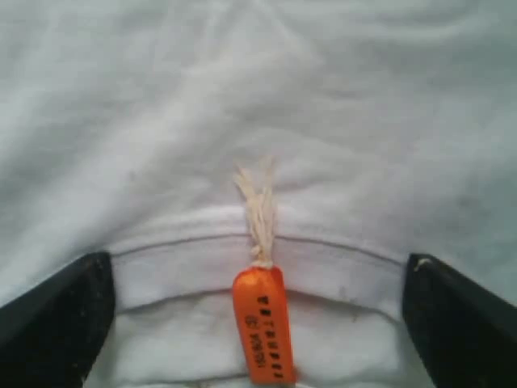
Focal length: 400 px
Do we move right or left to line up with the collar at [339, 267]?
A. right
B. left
A. right
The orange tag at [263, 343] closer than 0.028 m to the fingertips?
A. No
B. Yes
B. Yes
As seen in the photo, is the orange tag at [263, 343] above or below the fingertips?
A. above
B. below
B. below
